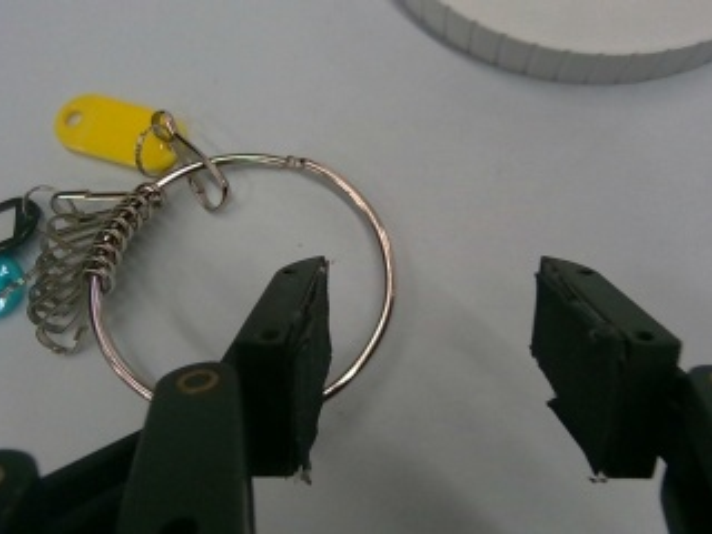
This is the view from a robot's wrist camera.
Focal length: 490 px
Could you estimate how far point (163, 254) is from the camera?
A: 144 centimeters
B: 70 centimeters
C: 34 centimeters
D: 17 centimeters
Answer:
D
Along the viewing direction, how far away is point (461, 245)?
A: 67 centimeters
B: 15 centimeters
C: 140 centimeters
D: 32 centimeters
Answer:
B
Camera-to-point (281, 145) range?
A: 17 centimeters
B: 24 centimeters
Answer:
A
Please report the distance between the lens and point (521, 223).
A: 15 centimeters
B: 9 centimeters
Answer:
A
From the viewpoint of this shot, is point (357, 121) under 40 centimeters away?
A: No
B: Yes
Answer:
B
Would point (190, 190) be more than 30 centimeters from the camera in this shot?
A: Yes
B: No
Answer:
B
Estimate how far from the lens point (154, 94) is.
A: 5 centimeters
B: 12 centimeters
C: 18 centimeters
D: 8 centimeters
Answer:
C
